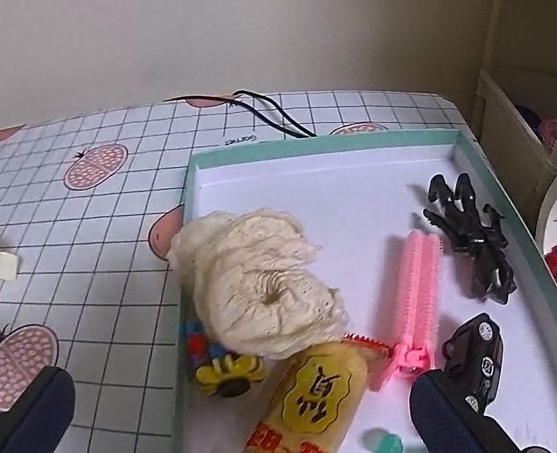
Give the pixel coordinates of the yellow snack packet.
column 308, row 430
The spot at column 444, row 86 — depth in metres? Just the number.
0.499
Point to a pink clip, then give the depth in metres.
column 417, row 308, 0.216 meters
Depth-wise, which is further back, the spot at column 252, row 105 or the spot at column 262, row 198?
spot at column 252, row 105
Calculate the distance from the spot at column 361, row 206 to the cream scrunchie at column 265, row 288. Give it in metres. Just the number.
0.128
